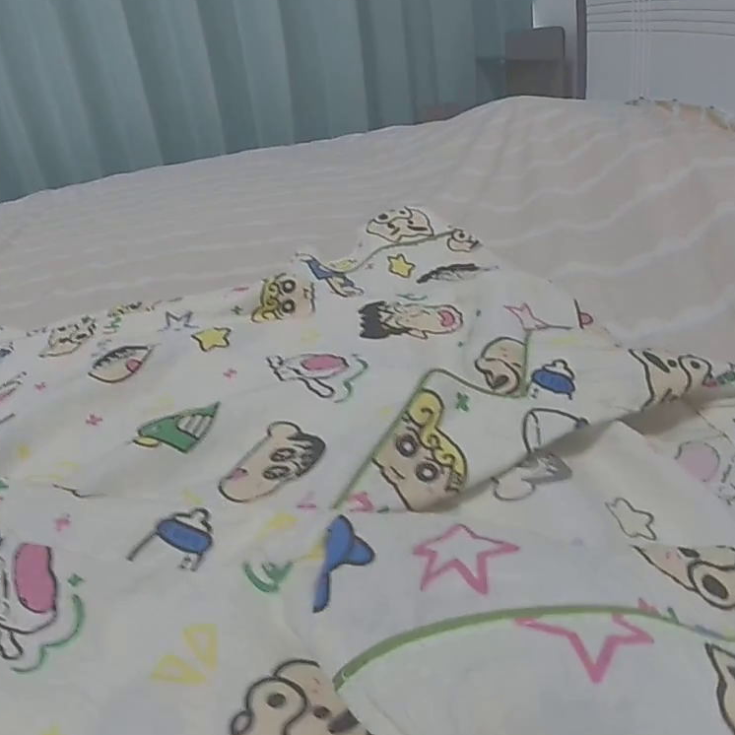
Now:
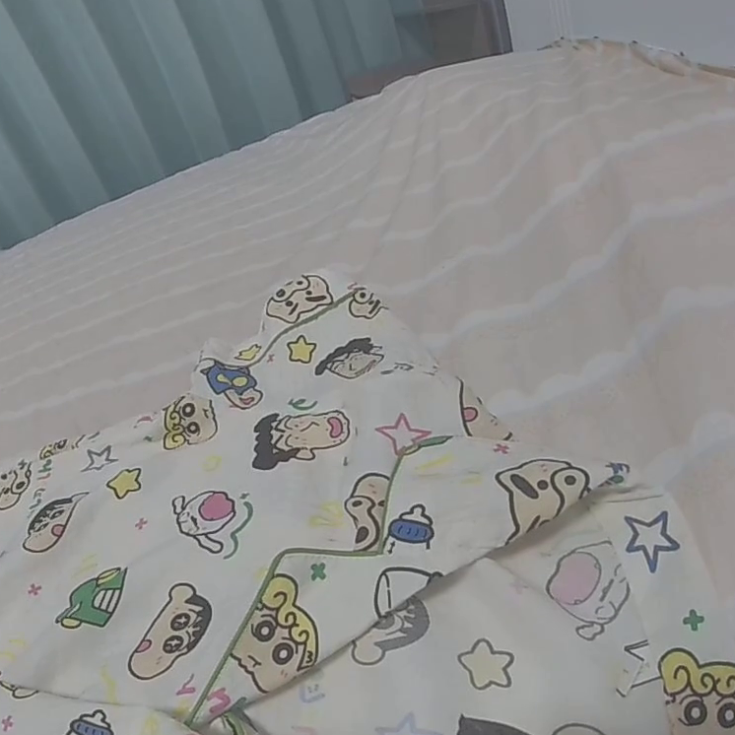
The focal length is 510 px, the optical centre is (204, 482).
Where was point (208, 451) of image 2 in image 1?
[304, 326]
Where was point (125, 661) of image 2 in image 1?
[214, 486]
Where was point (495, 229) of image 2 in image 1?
[584, 212]
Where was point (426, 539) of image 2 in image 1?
[568, 391]
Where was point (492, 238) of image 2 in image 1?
[581, 219]
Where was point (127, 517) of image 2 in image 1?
[213, 367]
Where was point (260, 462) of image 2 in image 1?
[369, 334]
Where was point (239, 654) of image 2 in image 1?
[382, 463]
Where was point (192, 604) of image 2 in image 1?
[297, 440]
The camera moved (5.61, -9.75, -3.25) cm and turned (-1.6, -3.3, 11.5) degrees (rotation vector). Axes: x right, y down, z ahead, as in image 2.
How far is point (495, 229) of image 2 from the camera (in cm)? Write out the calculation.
Match in image 1: (584, 212)
Lens distortion: too large to triangulate
Depth ≈ 34.7 cm
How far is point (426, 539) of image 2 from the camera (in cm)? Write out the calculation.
Match in image 1: (568, 391)
Lens distortion: too large to triangulate
Depth ≈ 20.6 cm
